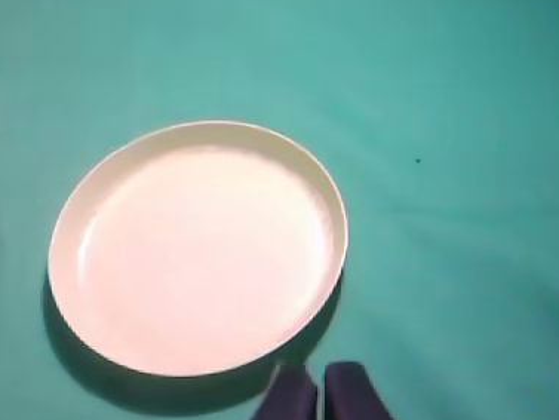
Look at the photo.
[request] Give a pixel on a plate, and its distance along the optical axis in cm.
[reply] column 200, row 245, 47.8 cm
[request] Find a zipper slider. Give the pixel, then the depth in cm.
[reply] Not in this picture
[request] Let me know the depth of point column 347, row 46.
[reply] Approximately 57.1 cm
